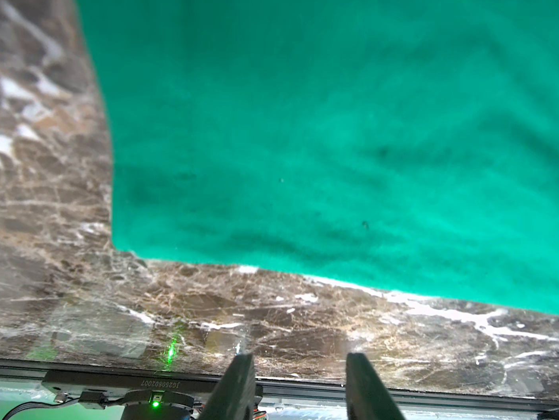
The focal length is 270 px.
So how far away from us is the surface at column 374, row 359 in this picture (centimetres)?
22 cm

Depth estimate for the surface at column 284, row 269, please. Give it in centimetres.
12 cm

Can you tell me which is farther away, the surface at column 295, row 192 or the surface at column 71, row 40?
The surface at column 295, row 192

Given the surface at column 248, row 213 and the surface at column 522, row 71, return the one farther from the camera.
The surface at column 248, row 213

